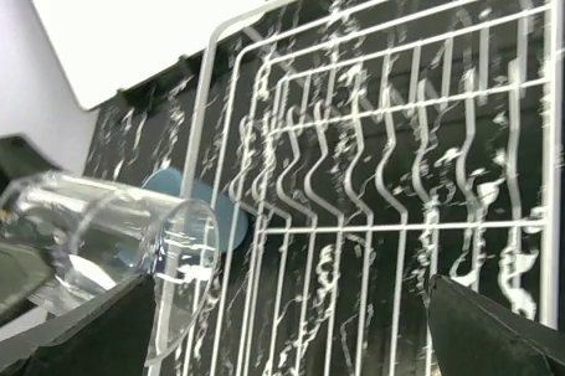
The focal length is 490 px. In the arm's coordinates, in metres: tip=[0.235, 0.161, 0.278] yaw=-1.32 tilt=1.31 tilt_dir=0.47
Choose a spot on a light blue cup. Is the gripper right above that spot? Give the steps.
Light blue cup: at (165, 181)
Spot straight below the gripper: (525, 354)
Error right in the image ≈ -0.288 m
Error up in the image ≈ 0.182 m
Image right, in the arm's axes = (cos(yaw), sin(yaw)) = (cos(-1.32), sin(-1.32)) = (0.248, -0.969)
Image up, in the arm's axes = (-sin(yaw), cos(yaw)) = (0.969, 0.248)
Move = error right * image right + error up * image up = -0.288 * (0.248, -0.969) + 0.182 * (0.969, 0.248) = (0.105, 0.324) m
Goal = tip + move = (0.235, 0.161) + (0.105, 0.324) = (0.340, 0.485) m
Length of the move = sqrt(0.105^2 + 0.324^2) = 0.341 m
Lined up (within 0.02 m)? 0.341 >= 0.02, so no
